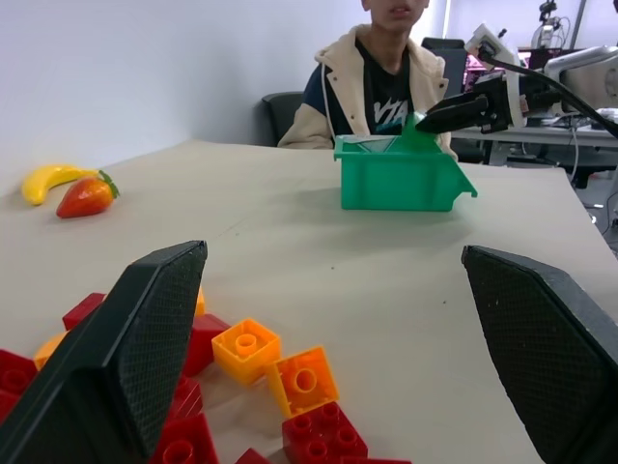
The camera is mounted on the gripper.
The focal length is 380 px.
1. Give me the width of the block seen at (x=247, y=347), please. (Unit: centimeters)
3.5 cm
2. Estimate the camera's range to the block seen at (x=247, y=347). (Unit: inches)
8.9 in
